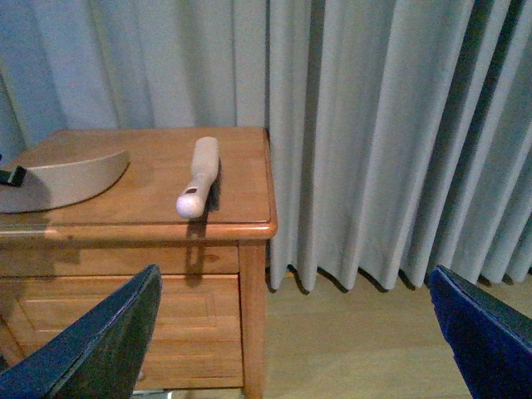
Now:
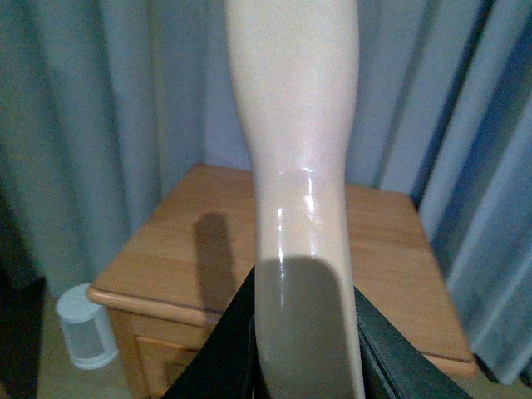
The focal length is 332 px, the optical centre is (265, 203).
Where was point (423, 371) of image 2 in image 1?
on the gripper
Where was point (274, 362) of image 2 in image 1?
moved
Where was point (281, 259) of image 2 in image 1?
moved
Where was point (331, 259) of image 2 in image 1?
moved
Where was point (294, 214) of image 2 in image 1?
moved
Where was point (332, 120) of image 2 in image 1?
moved
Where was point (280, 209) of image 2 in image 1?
moved
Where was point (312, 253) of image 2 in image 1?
moved
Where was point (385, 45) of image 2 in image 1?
out of view
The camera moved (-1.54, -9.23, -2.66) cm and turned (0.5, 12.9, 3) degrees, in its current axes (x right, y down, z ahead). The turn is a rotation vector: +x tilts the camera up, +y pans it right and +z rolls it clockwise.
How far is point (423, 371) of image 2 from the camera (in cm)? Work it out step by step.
Same point in image 1: it moves with the camera, so can't triangulate
Depth: about 6.2 cm
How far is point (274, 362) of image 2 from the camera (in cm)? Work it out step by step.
Same point in image 1: it moved, so can't triangulate
Depth: about 6.7 cm
